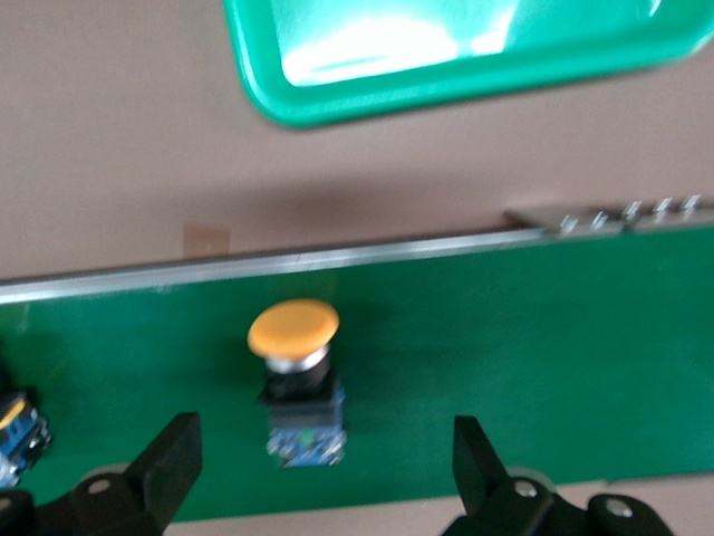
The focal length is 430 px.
- Is the yellow-orange button over 2.2cm wide?
- yes
- Relative to the photo, should the green tray at (318,60) be pushed down or up so it arrives at the yellow-orange button?
- down
